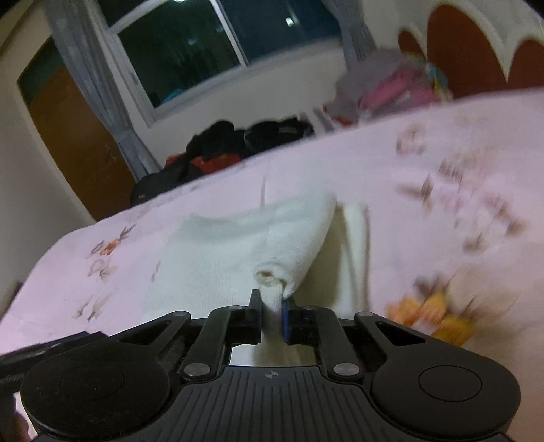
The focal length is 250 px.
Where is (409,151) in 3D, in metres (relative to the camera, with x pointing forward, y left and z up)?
(0.311, -0.202, 0.120)

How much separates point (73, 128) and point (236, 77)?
1.527 meters

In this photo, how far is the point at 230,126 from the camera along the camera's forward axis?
4.634 ft

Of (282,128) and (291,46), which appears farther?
(291,46)

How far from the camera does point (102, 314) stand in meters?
0.298

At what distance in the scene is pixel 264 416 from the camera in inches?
1.71

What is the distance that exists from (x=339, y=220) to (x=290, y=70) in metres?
1.705

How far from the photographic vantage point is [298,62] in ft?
4.785

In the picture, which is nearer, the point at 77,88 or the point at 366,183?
the point at 366,183

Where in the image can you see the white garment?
(217, 262)

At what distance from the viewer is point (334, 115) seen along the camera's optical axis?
4.414 ft

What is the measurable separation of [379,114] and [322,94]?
0.741 metres

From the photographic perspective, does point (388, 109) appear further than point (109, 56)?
No

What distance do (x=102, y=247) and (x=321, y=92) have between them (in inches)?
66.82

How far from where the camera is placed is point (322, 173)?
34.8 centimetres

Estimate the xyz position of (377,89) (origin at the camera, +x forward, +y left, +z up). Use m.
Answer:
(1.004, -0.528, 0.709)

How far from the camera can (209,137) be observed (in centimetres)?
136.5

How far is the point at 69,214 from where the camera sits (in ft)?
6.540
